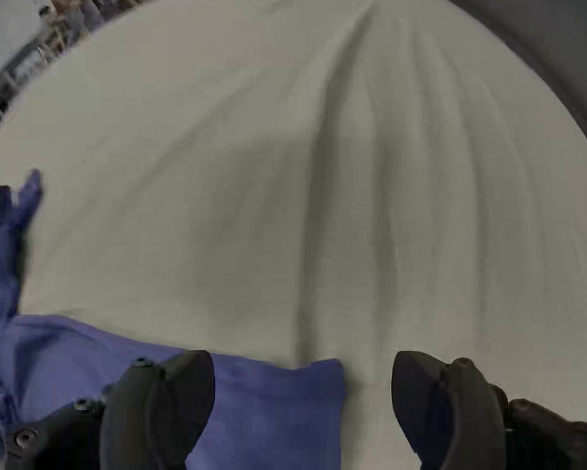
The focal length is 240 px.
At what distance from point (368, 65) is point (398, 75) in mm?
34

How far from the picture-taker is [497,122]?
0.620 feet

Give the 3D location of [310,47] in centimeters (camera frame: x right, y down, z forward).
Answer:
(1.8, -22.3, 23.0)

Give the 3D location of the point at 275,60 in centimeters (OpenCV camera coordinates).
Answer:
(-2.2, -20.2, 23.1)

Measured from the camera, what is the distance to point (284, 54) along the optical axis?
0.230 metres

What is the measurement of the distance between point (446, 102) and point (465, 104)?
0.026 m

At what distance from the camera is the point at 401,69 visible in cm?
21.5

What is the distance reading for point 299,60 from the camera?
22.4 cm

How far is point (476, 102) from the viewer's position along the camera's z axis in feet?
0.653

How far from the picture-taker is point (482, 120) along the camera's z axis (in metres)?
0.193

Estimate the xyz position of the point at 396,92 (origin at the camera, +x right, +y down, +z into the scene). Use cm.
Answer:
(10.6, -15.1, 20.9)

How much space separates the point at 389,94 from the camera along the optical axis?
21.0 cm

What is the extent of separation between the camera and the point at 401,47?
23.4cm

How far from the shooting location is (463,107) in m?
0.198

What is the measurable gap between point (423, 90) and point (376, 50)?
8.2 cm
